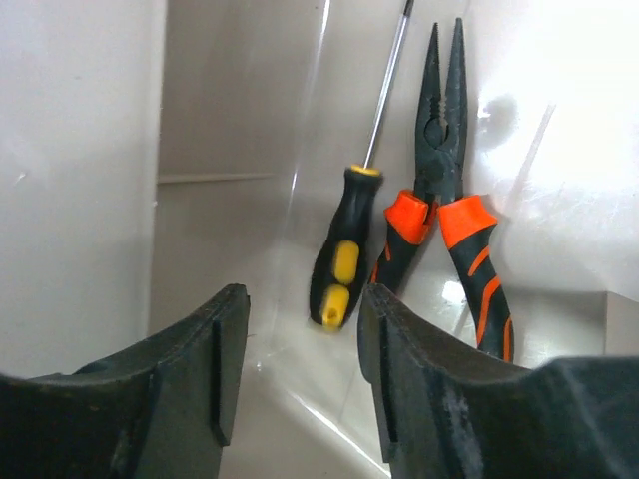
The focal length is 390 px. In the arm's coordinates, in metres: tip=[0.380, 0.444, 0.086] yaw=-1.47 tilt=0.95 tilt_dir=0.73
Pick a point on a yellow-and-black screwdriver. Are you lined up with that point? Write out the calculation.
Yellow-and-black screwdriver: at (340, 269)
Spot straight below the gripper: (371, 271)
Gap right in the picture ≈ -0.015 m
Gap up in the picture ≈ 0.000 m
Picture right, in the arm's axes = (cos(yaw), sin(yaw)) = (cos(-1.47), sin(-1.47)) = (0.101, -0.995)
Picture up, in the arm's axes = (-sin(yaw), cos(yaw)) = (0.995, 0.101)
Move = gap right × picture right + gap up × picture up = -0.015 × (0.101, -0.995) + 0.000 × (0.995, 0.101) = (-0.002, 0.015) m
Goal = tip + move = (0.380, 0.444) + (-0.002, 0.015) = (0.378, 0.459) m
Distance to move = √((-0.002)² + 0.015²) = 0.015 m
Lined up (within 0.02 m)? 0.015 < 0.02, so yes
